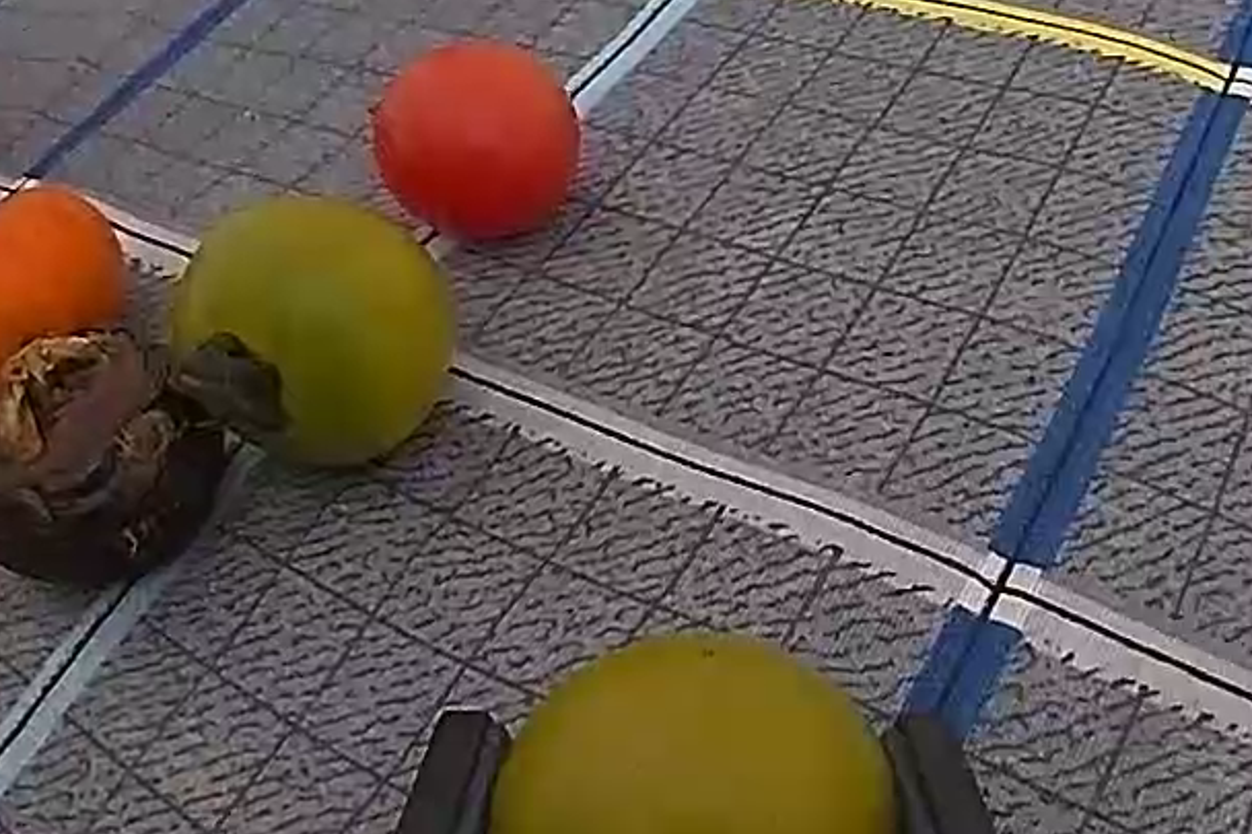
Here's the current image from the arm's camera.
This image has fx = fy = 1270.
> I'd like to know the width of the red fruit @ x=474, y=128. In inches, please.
1.2 inches
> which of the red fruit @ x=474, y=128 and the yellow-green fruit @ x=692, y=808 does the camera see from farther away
the red fruit
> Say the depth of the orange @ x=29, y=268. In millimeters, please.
171 millimeters
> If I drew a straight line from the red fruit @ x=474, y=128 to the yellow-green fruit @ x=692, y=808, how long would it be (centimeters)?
11.3 centimeters
